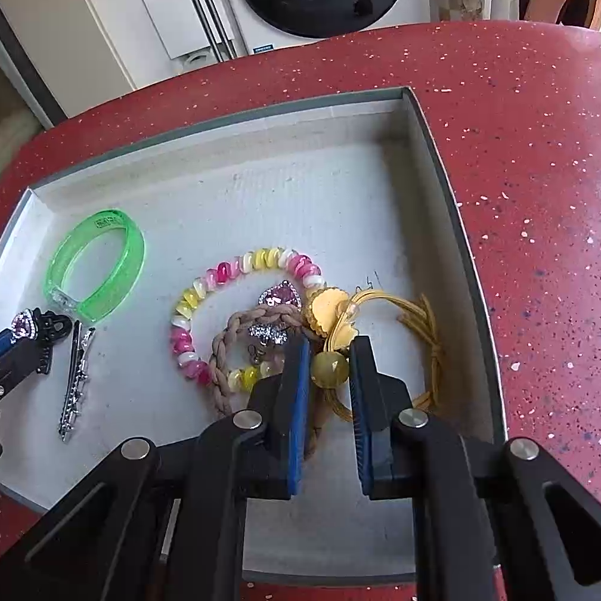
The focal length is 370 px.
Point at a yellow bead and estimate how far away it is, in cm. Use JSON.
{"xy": [330, 367], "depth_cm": 11.7}
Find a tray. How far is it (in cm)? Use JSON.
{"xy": [340, 179], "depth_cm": 19.4}
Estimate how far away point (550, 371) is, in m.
0.12
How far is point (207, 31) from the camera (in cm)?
79.7
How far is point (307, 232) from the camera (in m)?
0.18
